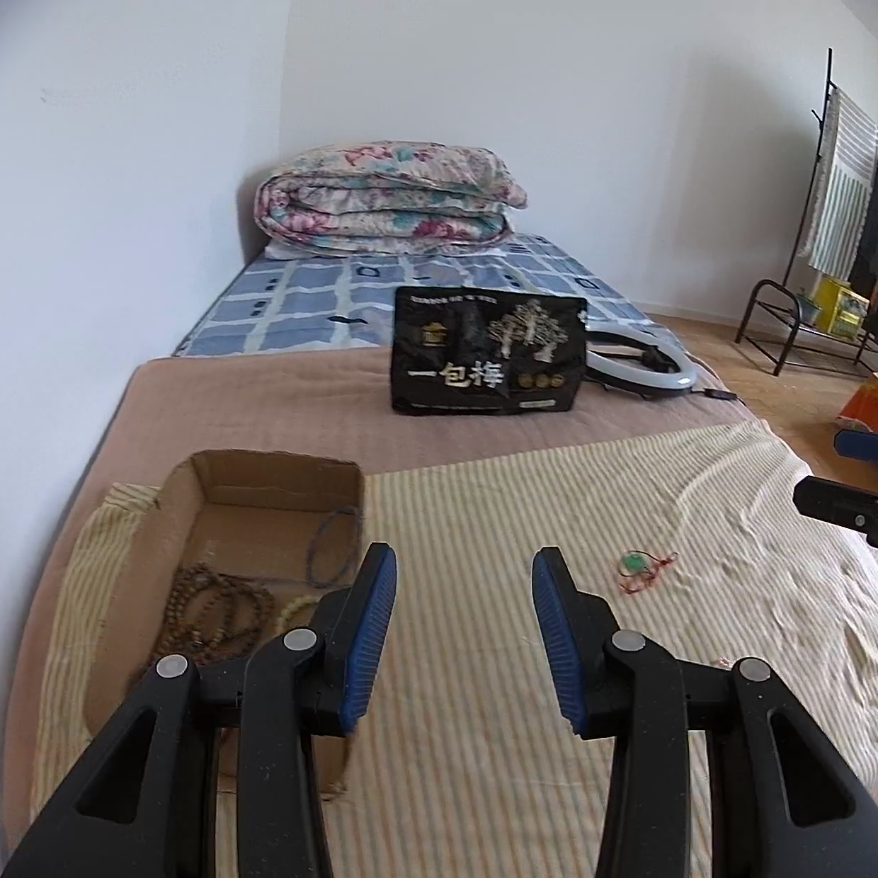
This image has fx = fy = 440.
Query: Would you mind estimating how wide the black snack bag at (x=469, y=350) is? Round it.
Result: ~0.15 metres.
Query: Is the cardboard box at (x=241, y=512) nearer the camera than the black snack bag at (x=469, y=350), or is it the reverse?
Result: The cardboard box.
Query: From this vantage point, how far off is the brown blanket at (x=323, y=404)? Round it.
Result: ~0.52 metres.
